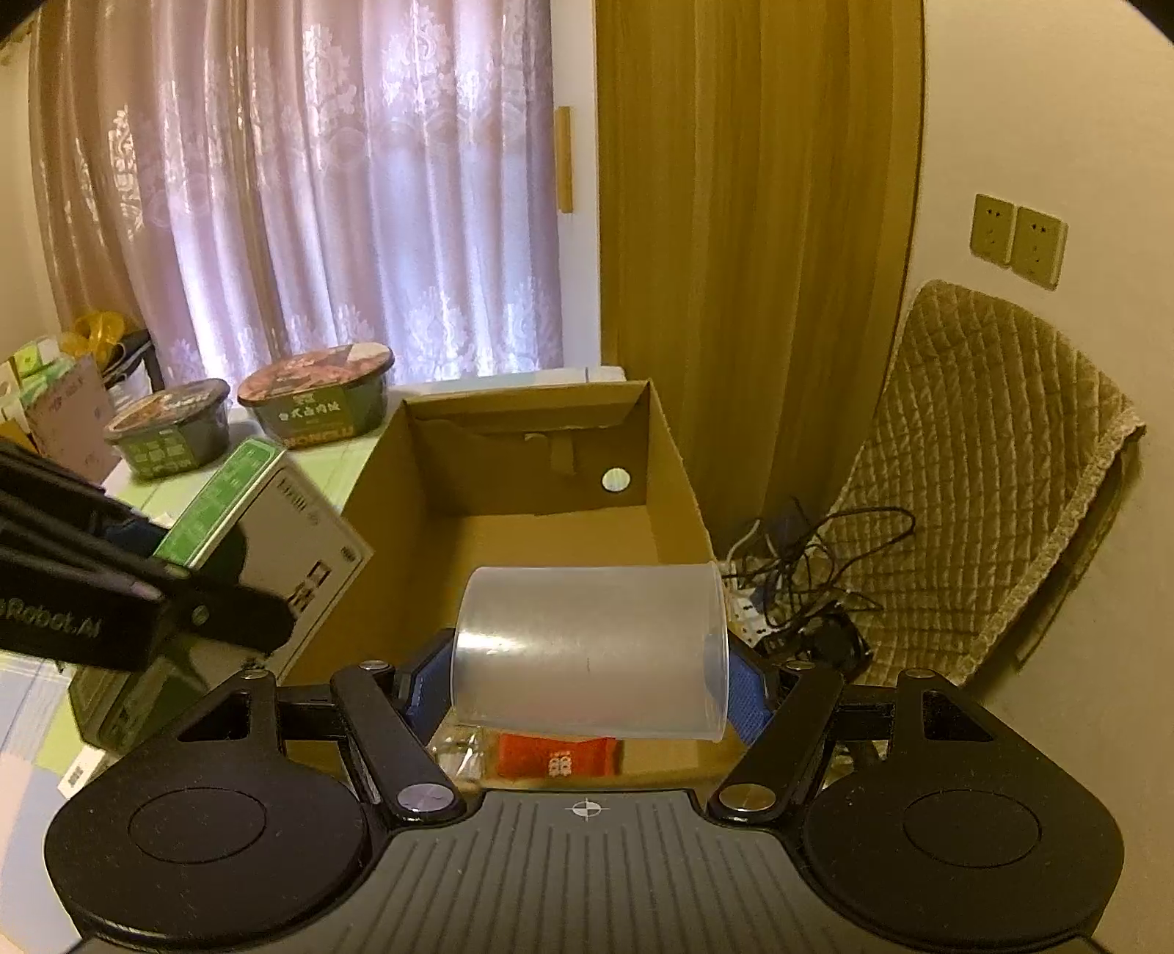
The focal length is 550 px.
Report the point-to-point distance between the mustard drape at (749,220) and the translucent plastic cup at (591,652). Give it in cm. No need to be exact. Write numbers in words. seventy-four centimetres
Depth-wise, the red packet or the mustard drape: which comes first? the red packet
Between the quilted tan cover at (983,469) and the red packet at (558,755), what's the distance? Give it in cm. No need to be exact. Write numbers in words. sixty centimetres
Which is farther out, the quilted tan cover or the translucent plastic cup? the quilted tan cover
